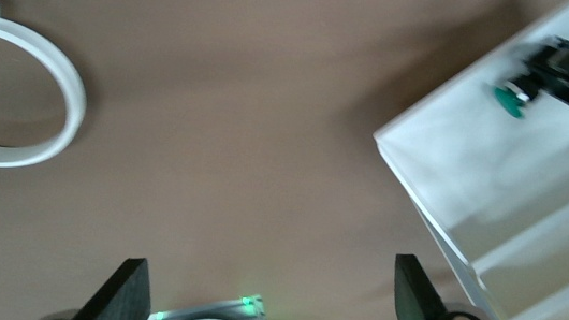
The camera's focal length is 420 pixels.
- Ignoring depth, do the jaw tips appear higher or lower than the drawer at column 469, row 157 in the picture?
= lower
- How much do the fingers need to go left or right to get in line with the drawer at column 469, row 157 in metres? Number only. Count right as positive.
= 0.208
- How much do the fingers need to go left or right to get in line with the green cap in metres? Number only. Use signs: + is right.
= 0.222
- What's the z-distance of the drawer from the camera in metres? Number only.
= 0.487
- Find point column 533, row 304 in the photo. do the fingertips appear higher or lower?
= higher
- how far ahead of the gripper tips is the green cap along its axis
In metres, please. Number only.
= 0.263
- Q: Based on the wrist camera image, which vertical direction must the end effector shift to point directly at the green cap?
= up
